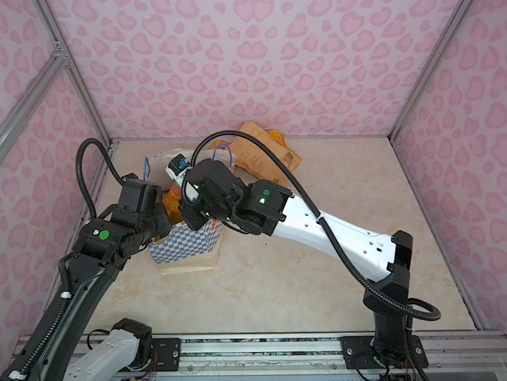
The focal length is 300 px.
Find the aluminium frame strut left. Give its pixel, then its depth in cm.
(54, 65), 87.7 cm
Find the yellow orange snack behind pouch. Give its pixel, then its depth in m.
(274, 132), 1.178 m
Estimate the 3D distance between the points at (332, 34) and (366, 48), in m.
0.127
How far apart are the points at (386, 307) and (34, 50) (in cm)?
102.6
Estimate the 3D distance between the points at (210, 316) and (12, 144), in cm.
65.5
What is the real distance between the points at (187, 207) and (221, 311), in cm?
39.1
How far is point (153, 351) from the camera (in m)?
0.751
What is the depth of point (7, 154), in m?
0.692
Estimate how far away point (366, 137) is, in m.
1.247
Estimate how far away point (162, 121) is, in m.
1.189
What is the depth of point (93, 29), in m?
0.915
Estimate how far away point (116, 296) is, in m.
0.842
